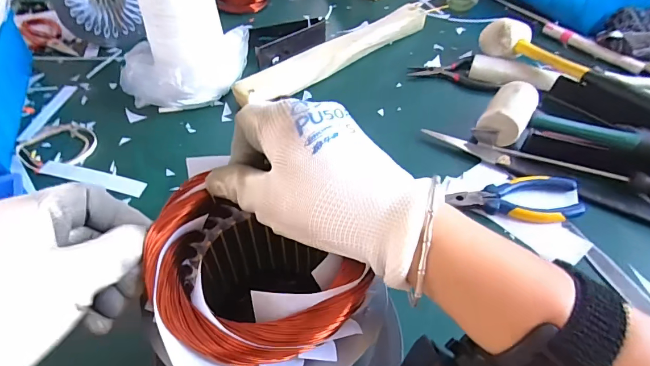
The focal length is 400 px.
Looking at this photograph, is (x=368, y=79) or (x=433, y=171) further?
(x=368, y=79)

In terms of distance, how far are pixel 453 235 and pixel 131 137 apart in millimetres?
440

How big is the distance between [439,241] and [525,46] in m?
0.50

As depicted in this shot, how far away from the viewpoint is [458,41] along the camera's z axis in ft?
2.12

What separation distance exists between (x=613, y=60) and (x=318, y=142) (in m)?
0.59

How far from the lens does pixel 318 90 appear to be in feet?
1.80

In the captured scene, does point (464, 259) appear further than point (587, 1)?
No

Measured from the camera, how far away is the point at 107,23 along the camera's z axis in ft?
1.98

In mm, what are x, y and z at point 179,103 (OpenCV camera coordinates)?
(-181, -100, 483)

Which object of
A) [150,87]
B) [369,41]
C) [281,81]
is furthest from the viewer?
[369,41]

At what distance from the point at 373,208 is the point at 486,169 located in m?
0.33

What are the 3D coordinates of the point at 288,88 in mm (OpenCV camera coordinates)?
(-51, -127, 535)

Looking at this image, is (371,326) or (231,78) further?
(231,78)

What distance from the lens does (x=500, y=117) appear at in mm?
457

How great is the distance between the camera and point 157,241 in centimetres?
21.3

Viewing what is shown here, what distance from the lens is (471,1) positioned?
69.3 centimetres

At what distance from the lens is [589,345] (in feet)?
0.52

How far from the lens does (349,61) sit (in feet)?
1.91

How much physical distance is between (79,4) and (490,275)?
2.182 feet

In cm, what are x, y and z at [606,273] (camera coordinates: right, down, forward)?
(25.4, 8.2, 37.9)

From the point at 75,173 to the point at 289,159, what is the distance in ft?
1.18

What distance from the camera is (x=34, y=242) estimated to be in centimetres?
17.5

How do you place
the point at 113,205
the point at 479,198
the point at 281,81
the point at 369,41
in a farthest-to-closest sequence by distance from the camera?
1. the point at 369,41
2. the point at 281,81
3. the point at 479,198
4. the point at 113,205
